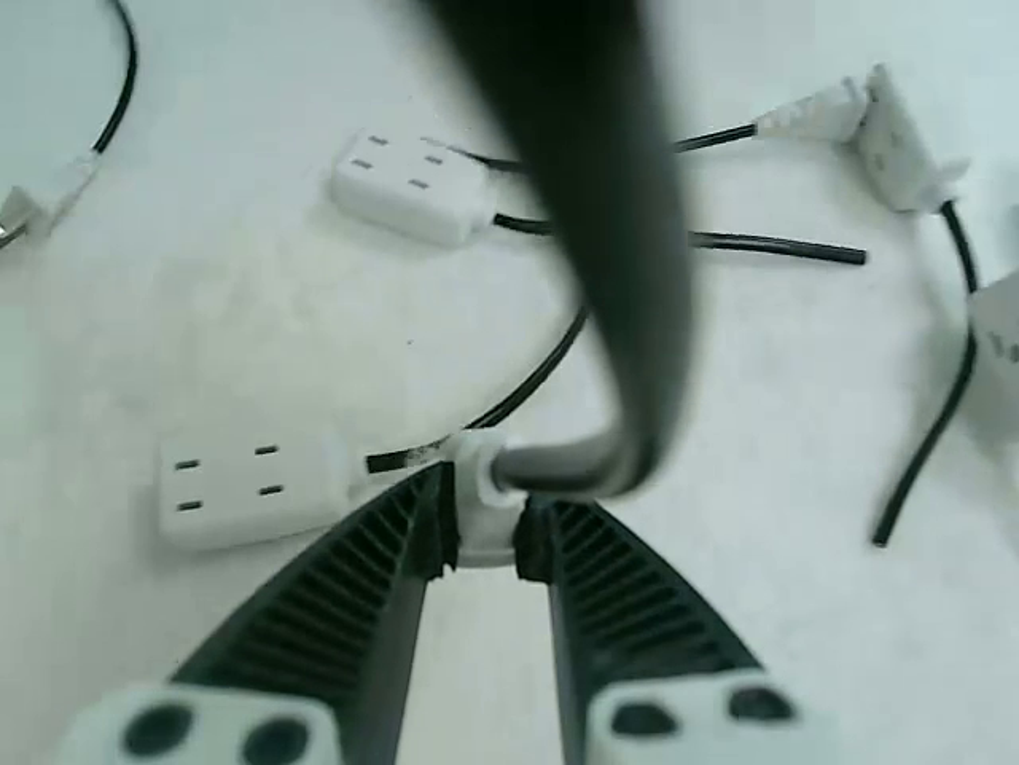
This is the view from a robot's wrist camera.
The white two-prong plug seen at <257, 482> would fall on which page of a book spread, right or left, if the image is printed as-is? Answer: Left.
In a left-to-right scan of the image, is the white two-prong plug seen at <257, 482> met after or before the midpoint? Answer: Before.
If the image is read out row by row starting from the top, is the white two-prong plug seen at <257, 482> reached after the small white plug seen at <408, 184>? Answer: Yes.
